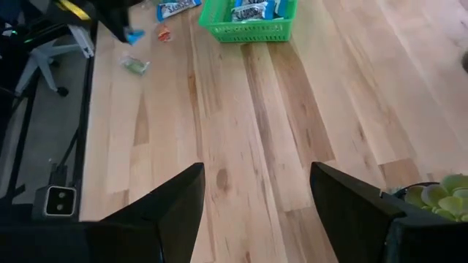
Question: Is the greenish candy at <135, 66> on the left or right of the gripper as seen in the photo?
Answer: left

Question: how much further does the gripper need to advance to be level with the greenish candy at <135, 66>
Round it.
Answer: 15 in

